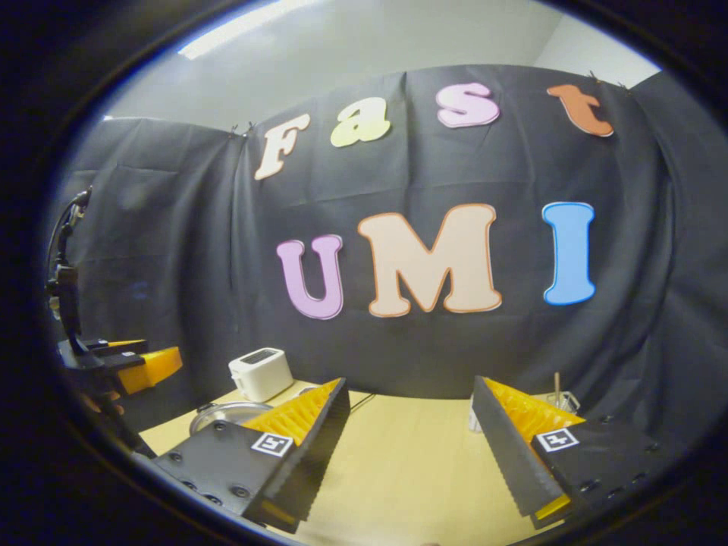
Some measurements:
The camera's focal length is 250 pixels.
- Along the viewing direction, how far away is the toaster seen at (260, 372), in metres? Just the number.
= 0.717
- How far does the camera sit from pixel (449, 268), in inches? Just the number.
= 23.1
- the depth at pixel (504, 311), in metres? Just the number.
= 0.543
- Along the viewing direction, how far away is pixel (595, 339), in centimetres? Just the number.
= 42.6
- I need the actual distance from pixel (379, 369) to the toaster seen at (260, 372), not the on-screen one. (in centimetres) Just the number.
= 41.0
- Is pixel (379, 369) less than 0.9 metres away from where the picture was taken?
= yes
